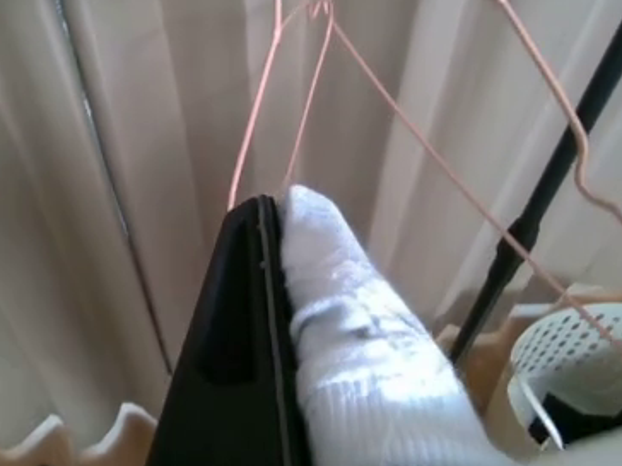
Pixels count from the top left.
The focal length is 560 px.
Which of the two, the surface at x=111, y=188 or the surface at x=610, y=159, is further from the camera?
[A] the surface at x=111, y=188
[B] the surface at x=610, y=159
B
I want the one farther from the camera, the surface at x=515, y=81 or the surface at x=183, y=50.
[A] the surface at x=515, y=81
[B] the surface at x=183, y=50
A
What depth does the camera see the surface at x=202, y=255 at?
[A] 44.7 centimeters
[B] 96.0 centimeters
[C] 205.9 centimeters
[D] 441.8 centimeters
B
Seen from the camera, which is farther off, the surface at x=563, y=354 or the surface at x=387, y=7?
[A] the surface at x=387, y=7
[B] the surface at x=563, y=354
B
